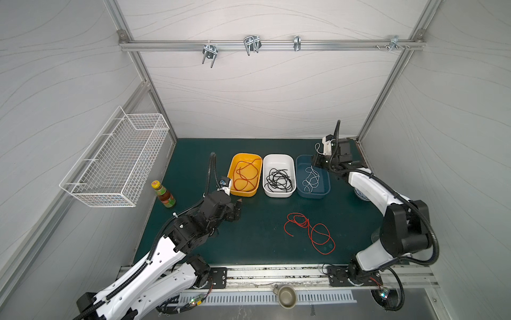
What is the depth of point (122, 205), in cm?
60.0
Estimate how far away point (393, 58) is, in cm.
90.1
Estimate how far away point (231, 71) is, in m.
0.92
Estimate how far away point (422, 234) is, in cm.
45.8
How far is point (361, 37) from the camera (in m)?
0.83
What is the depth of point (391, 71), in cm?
94.5
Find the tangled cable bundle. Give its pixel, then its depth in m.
(318, 235), 0.858 m
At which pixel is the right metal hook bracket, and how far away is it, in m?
(394, 42), 0.782 m
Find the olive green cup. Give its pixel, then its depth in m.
(287, 296), 0.703 m
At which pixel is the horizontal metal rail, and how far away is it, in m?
(124, 45), 0.786 m
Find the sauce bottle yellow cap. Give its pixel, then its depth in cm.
(164, 196), 85.3 cm
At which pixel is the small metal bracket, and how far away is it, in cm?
(297, 44), 80.1 cm
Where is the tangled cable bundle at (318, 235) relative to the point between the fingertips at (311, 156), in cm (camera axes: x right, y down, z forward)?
1.7, 34.4, -5.7
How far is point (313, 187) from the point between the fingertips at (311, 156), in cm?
18.4
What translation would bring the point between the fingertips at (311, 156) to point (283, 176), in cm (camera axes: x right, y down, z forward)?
-11.6, 10.4, 14.2
